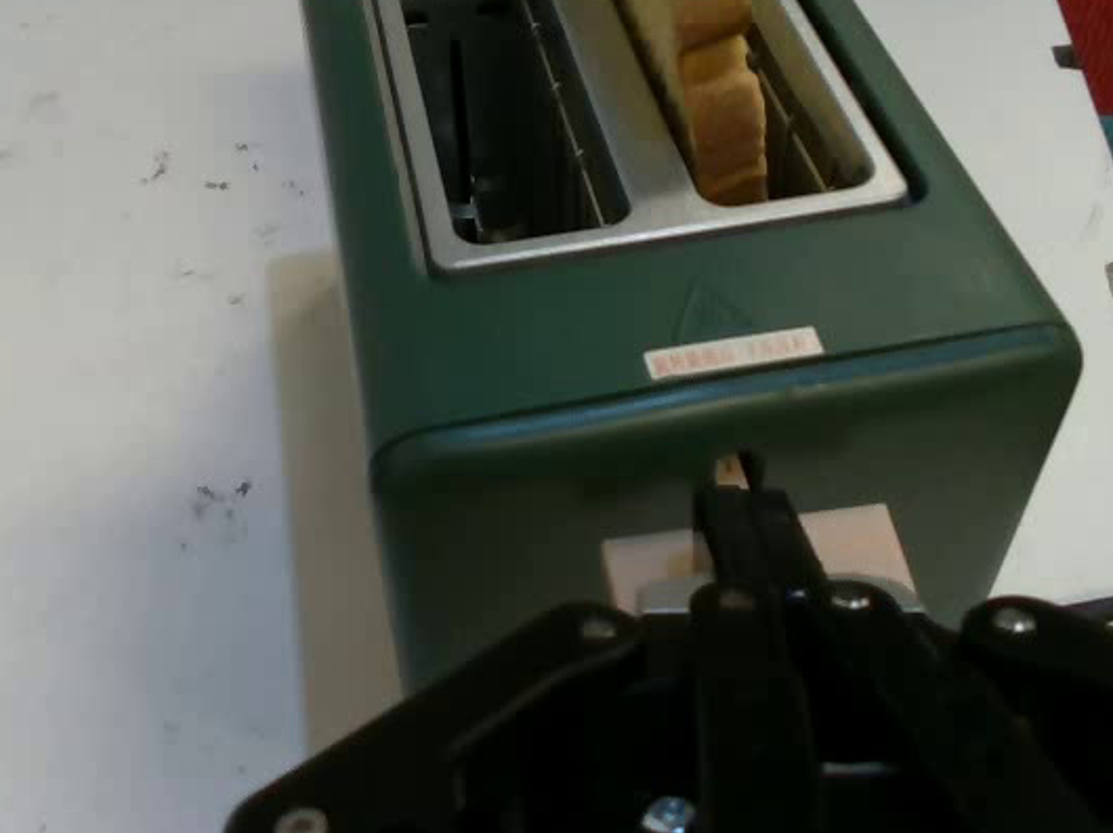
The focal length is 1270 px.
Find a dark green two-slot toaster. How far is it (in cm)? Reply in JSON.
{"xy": [685, 364], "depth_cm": 21.8}
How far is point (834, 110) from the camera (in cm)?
26.4
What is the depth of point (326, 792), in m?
0.108
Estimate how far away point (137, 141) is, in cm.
52.4
